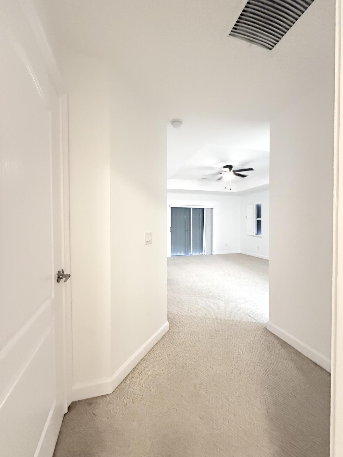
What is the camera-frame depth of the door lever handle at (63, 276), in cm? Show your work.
Edge pixels: (56, 275), (71, 275)
True size across the view ≈ 8.5 cm
Size in the image = 71 − 56 = 15 px
Focal length ≈ 180 px
Distance from the camera = focal length × true size ÷ size in the image = 180 × 8.5 ÷ 15 = 102.0 cm
